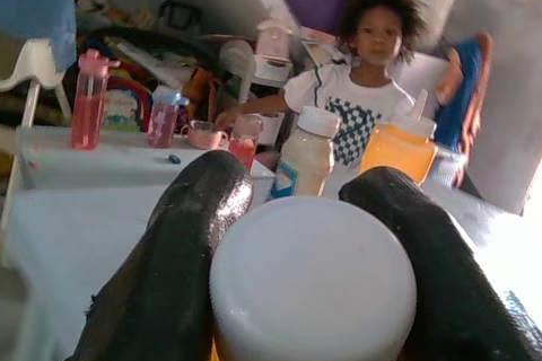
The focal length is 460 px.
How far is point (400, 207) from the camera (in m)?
0.08
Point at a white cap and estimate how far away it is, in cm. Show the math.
Position in the image: (313, 300)
Edges: (212, 307), (414, 307)
Span in pixels = 414 - 212 = 202 px
Physical span ≈ 2.8 cm
Distance from the camera = focal length * physical span / span in pixels = 460 * 2.8 / 202 = 6.4 cm
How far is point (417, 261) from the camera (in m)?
0.07
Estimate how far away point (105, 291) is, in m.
0.06
